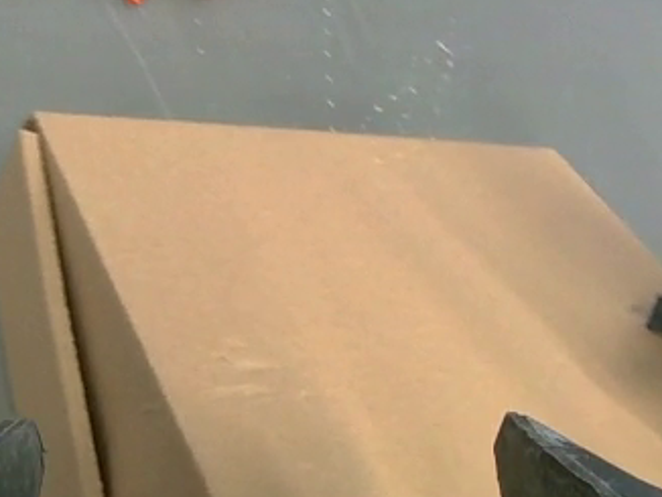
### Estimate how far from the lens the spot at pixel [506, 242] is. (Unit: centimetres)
30.5 cm

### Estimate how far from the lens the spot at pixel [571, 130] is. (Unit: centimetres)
52.9 cm

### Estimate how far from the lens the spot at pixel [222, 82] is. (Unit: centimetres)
37.4 cm

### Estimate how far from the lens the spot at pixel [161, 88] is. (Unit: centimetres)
35.1 cm

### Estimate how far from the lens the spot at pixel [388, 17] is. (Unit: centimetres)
46.7 cm

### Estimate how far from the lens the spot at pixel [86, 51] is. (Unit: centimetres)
33.6 cm

